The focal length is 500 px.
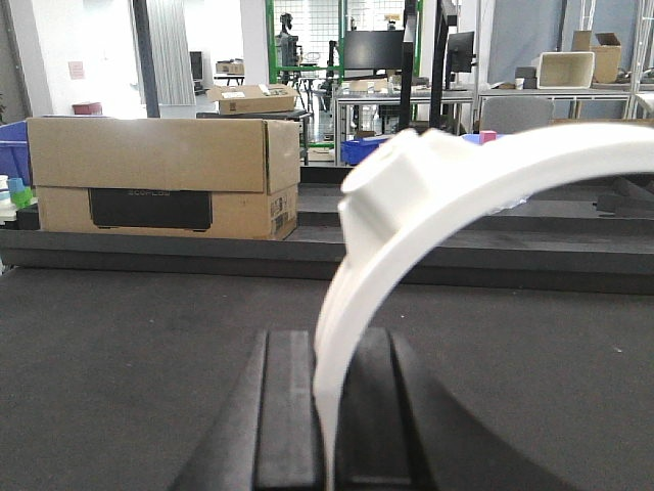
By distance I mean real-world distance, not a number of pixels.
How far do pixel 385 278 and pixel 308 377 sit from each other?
2.3 centimetres

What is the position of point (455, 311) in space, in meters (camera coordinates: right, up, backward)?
(0.210, -0.134, -0.821)

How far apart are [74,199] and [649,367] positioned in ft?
3.25

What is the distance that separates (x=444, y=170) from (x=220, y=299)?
83.3cm

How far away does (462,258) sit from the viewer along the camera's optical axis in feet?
2.86

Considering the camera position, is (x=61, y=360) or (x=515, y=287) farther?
(x=515, y=287)

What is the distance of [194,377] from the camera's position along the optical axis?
2.232 feet

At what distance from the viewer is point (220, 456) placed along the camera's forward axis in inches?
2.91

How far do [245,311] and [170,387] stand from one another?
20.2 cm

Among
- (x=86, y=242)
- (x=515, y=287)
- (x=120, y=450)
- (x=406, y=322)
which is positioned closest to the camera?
(x=120, y=450)

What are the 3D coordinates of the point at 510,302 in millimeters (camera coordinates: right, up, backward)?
(307, -122, -843)

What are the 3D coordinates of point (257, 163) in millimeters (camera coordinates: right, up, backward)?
(-122, 117, -905)

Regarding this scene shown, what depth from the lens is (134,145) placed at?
930mm

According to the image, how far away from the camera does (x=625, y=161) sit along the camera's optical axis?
76 millimetres

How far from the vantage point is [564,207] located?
149.6 cm

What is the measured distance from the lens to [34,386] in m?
0.67

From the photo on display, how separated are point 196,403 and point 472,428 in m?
0.61

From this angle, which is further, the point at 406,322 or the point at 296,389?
the point at 406,322

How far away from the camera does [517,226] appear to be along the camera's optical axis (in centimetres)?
107.2

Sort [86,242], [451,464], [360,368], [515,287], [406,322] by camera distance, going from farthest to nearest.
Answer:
[86,242] > [515,287] > [406,322] > [360,368] > [451,464]

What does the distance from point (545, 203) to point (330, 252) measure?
0.92m

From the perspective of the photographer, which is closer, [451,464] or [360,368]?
[451,464]

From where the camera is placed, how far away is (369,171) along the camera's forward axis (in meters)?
0.09
